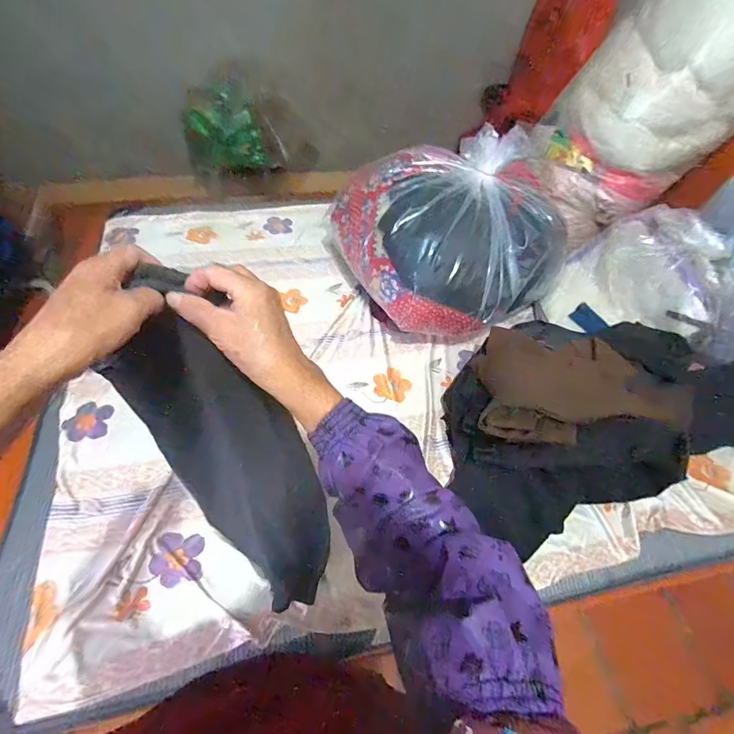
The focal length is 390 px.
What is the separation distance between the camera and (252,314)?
32.0 cm

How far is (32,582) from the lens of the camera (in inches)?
28.10

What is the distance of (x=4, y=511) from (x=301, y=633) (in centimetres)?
63.2

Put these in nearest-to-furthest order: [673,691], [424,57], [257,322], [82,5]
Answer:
[257,322]
[673,691]
[82,5]
[424,57]

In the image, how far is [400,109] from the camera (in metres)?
2.220

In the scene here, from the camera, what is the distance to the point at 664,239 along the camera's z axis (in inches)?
37.77

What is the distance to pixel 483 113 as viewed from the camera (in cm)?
212.8

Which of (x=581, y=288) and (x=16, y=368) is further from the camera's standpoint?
(x=581, y=288)

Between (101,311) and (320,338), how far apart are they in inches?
33.24

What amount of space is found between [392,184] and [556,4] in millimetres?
1541

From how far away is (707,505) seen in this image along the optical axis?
85.4 centimetres

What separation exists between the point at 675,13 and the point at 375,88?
154.8cm

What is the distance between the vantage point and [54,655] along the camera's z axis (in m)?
0.643

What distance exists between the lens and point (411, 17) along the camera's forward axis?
193.4 cm

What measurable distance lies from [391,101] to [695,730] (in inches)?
108.81

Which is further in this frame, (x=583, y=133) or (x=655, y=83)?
(x=583, y=133)

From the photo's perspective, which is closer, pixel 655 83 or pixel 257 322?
pixel 257 322

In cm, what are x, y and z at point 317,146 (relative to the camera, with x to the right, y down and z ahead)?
(-28.1, -124.3, 220.8)

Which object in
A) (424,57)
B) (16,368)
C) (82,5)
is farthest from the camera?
(424,57)

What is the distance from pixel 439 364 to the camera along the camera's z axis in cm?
108.4

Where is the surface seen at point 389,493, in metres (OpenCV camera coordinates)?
(0.018, 0.100, 0.308)

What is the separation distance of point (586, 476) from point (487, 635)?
695mm

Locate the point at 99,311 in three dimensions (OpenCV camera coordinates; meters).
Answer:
(-0.186, -0.039, 0.272)
